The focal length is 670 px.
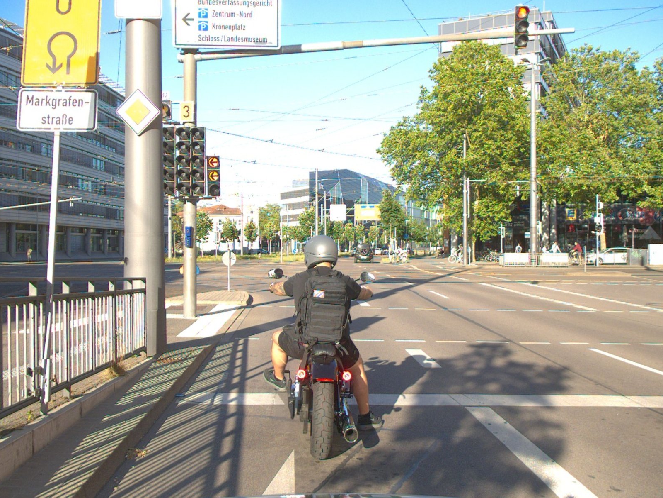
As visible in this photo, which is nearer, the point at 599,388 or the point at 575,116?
the point at 599,388

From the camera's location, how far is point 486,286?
25.9 meters

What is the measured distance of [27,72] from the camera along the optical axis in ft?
17.1

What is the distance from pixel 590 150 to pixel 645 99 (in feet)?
20.2

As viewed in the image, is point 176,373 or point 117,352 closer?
point 117,352

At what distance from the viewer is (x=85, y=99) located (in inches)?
203

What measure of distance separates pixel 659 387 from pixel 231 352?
5498 mm

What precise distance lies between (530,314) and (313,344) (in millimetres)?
11832

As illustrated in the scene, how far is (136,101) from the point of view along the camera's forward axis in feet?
28.0

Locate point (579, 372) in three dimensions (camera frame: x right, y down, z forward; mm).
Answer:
(3101, 1476, 8464)

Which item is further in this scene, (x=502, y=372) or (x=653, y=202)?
(x=653, y=202)

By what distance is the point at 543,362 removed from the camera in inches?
364

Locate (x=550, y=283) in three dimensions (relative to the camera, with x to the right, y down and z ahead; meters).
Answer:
(9.13, 1.35, 28.13)

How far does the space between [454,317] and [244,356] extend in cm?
701

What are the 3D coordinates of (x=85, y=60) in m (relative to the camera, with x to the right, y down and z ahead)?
(-1.95, -1.42, 5.23)

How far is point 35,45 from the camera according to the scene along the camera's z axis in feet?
16.9

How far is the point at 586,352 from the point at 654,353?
979 millimetres

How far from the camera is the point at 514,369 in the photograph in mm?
8559

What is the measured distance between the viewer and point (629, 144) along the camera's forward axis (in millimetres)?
61596

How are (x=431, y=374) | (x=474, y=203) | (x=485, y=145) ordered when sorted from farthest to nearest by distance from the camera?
(x=474, y=203)
(x=485, y=145)
(x=431, y=374)

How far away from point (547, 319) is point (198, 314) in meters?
7.62

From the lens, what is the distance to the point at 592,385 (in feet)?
25.3

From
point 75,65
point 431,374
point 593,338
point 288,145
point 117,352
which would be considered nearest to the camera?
point 75,65
